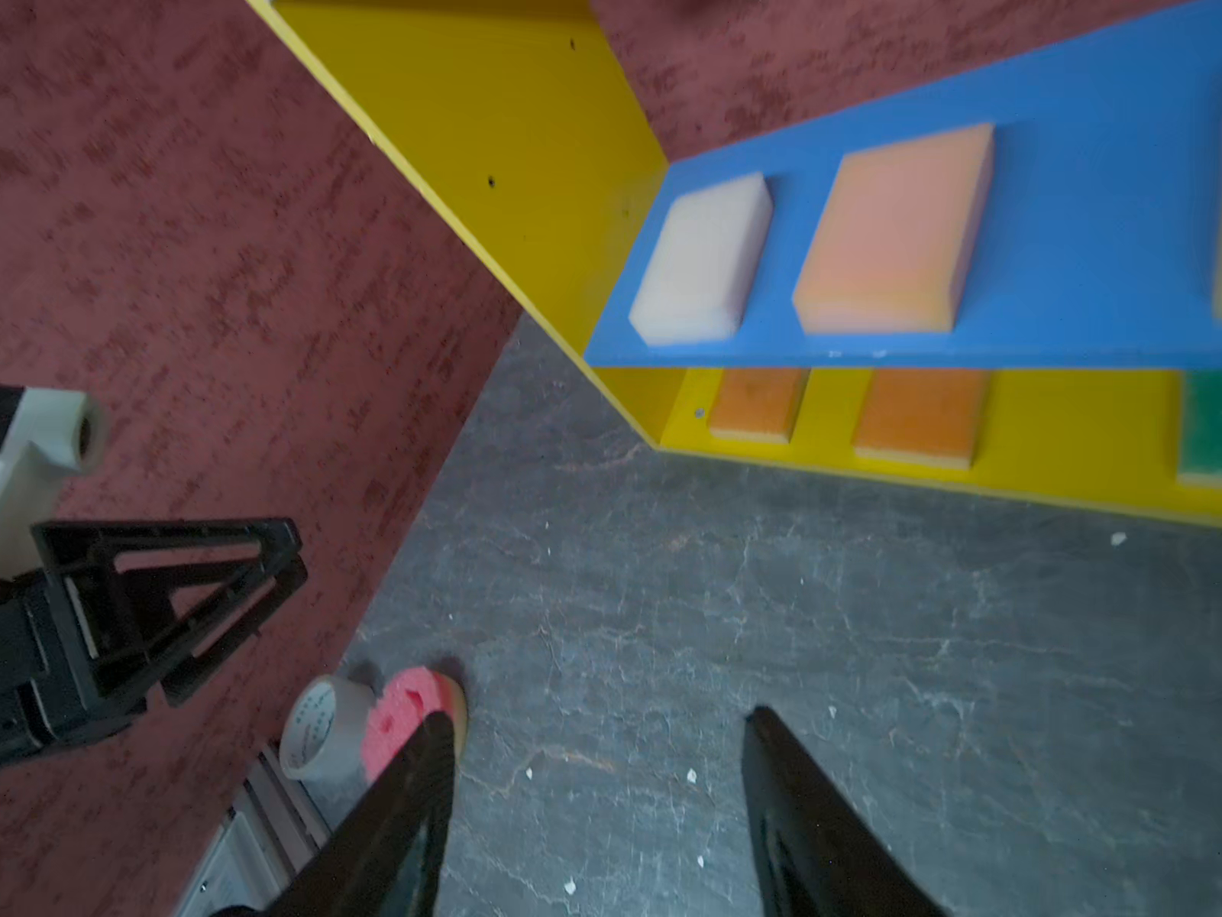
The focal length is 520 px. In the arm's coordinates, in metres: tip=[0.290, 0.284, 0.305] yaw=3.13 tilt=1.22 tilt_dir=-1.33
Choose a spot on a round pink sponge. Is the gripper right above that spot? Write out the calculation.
Round pink sponge: pixel (424, 692)
Spot straight below the gripper: (894, 833)
Gap right in the image ~ -0.356 m
Gap up in the image ~ 0.116 m
Image right, in the arm's axes = (cos(yaw), sin(yaw)) = (cos(3.13), sin(3.13)) = (-1.000, 0.012)
Image up, in the arm's axes = (-sin(yaw), cos(yaw)) = (-0.012, -1.000)
Move = gap right * image right + gap up * image up = -0.356 * (-1.000, 0.012) + 0.116 * (-0.012, -1.000) = (0.355, -0.120) m
New position = tip + move = (0.290, 0.284) + (0.355, -0.120) = (0.645, 0.164) m
Length of the move = sqrt(0.355**2 + (-0.120)**2) = 0.375 m
Lined up (within 0.02 m)? 0.375 >= 0.02, so no
